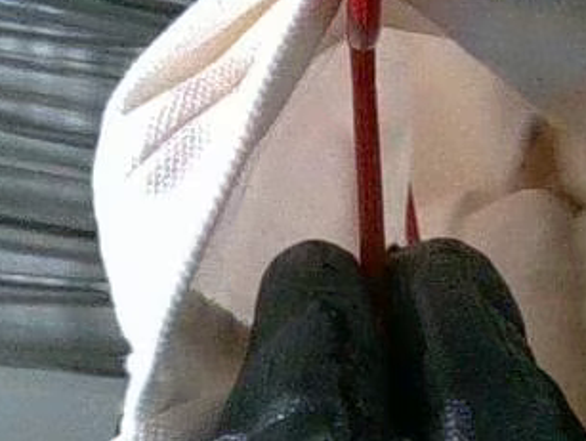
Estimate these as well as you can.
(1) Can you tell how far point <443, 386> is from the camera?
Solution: about 2.6 in
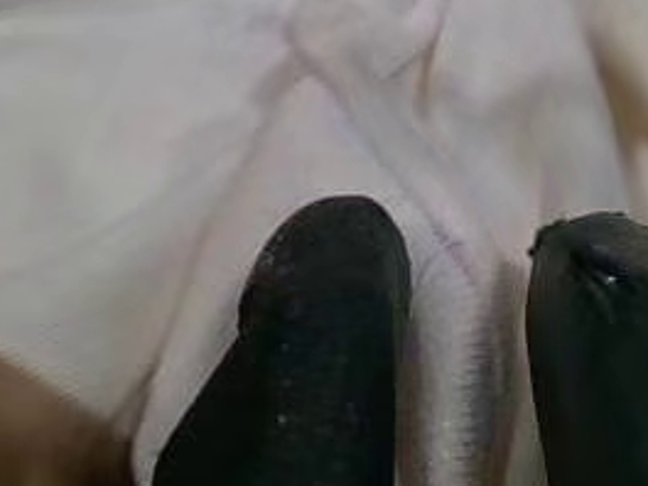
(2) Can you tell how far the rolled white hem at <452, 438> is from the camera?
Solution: about 3.6 in
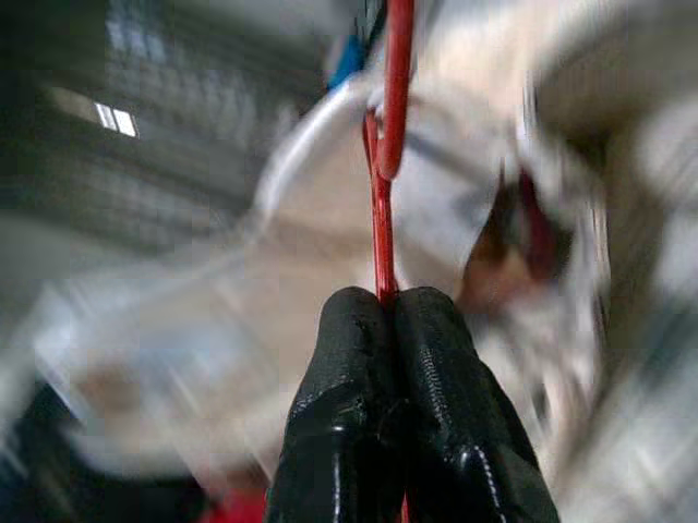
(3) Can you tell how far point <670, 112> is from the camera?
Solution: about 6.5 in
